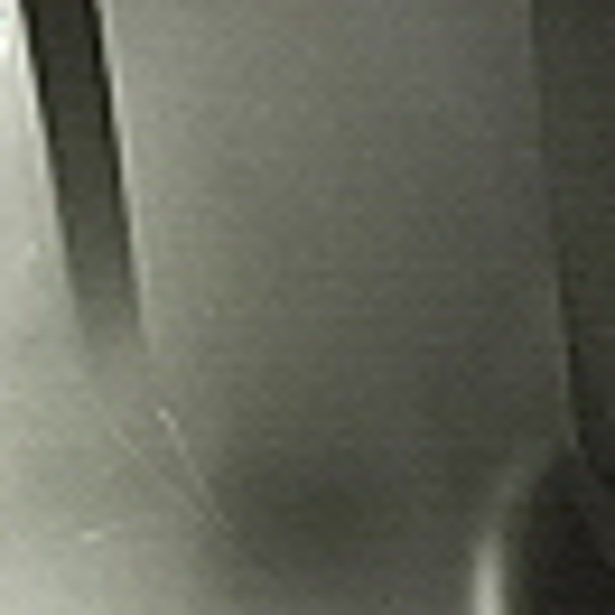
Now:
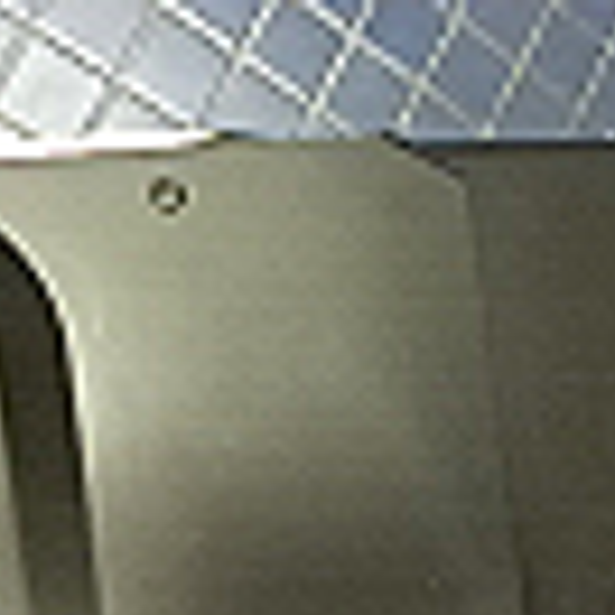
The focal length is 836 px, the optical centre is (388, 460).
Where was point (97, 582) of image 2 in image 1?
[132, 238]
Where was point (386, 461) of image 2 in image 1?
[420, 140]
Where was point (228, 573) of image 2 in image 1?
[260, 240]
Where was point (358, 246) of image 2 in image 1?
out of view
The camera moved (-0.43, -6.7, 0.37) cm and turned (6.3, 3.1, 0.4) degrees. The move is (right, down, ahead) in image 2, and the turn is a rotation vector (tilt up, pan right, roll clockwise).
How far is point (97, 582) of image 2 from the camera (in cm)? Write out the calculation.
Same point in image 1: (132, 238)
Lens distortion: small
Corrected for the turn = (132, 238) rotated by (-6.3, -3.1, -0.4) degrees = (87, 333)
Disparity in y = 333 - 582 = -249 px
Pixels from centre = 333 - 460 = -127 px
Depth = (focal length * move down - pixels from centre * move ahead) / disparity = (836 * (-6.7) - (-127) * 0.37) / (-249) = (-5601.2 - (-46.99)) / (-249) = -5554.21 / (-249) = 22.3 cm
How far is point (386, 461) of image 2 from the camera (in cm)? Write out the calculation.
Same point in image 1: (420, 140)
Lens distortion: small
Corrected for the turn = (420, 140) rotated by (-6.3, -3.1, -0.4) degrees = (373, 242)
Disparity in y = 242 - 461 = -219 px
Pixels from centre = 242 - 460 = -218 px
Depth = (focal length * move down - pixels from centre * move ahead) / disparity = (836 * (-6.7) - (-218) * 0.37) / (-219) = (-5601.2 - (-80.66)) / (-219) = -5520.54 / (-219) = 25.2 cm
